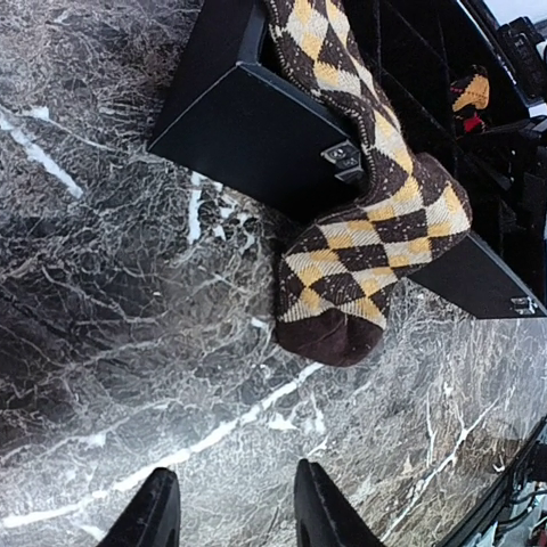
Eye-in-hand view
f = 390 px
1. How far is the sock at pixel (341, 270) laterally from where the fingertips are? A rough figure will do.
right 6 cm
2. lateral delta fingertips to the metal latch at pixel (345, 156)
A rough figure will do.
right 4 cm
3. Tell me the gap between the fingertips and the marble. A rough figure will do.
10 cm
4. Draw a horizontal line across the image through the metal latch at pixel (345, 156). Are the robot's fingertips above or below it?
below
